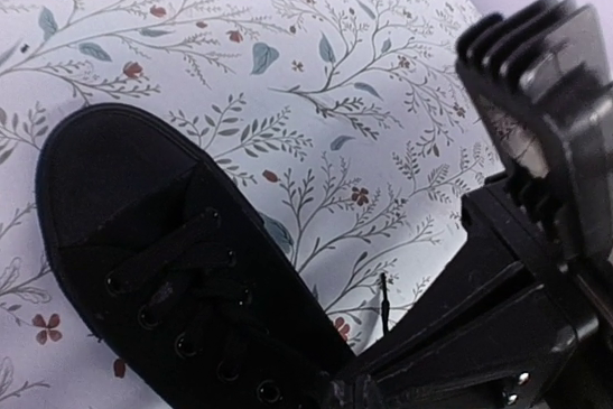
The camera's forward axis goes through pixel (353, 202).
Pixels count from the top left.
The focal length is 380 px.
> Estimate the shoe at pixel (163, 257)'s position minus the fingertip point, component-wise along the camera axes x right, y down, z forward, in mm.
(-65, -33, 25)
